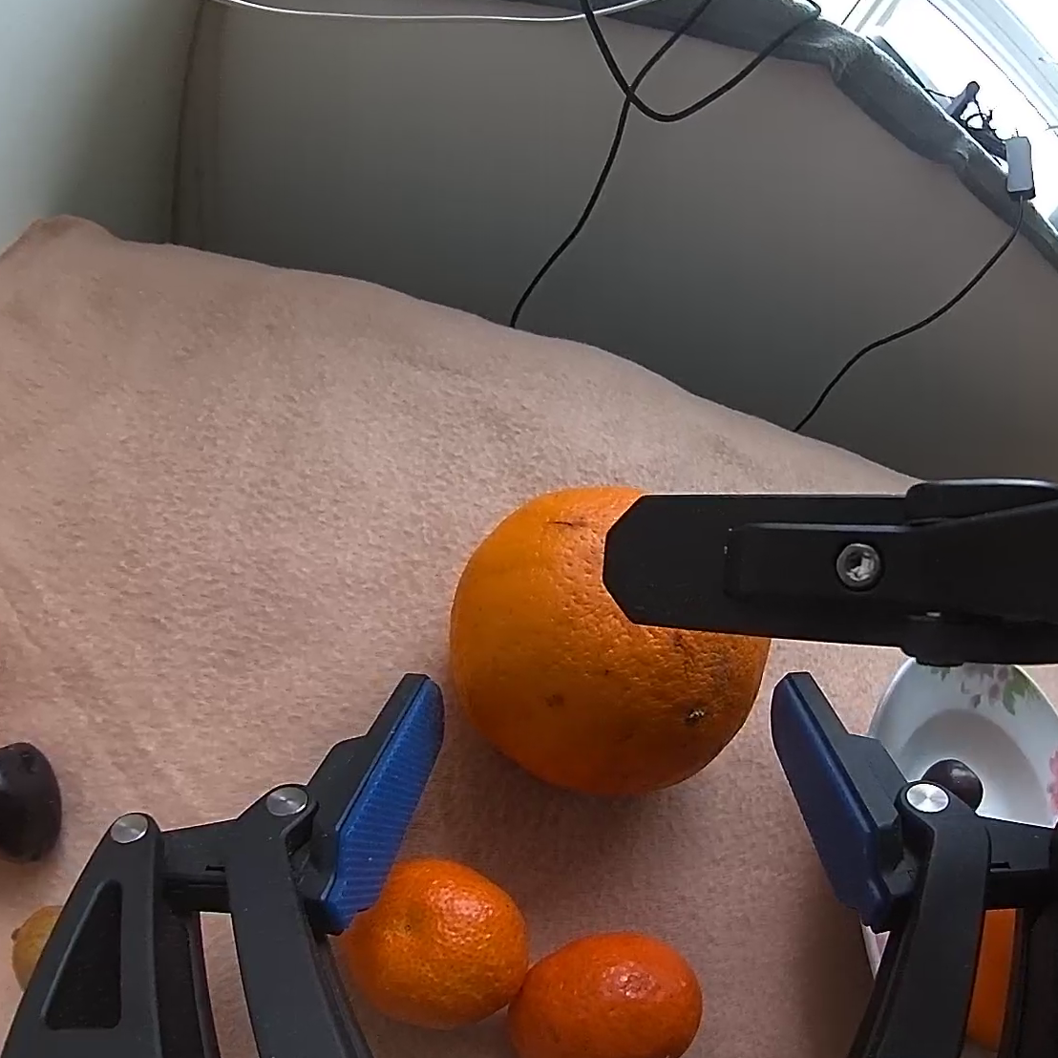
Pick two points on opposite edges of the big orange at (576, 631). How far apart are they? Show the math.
Real size ≈ 6.8 cm
Opposite edges: (490, 532), (697, 771)
Apparent size = √((697 − 490)² + (771 − 532)²) = 316 px
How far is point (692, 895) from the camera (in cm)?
13.2
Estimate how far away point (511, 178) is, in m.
0.29
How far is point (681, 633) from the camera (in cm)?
11.3
